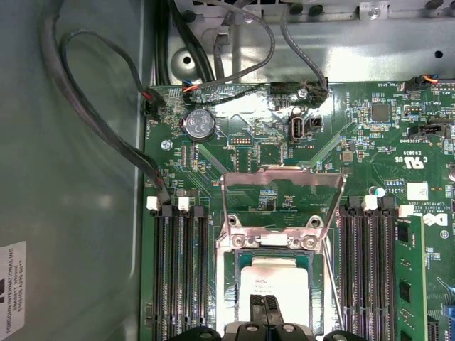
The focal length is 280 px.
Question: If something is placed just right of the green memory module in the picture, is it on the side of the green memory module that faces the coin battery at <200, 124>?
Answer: No.

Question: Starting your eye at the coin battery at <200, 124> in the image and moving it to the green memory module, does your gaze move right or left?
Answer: Right.

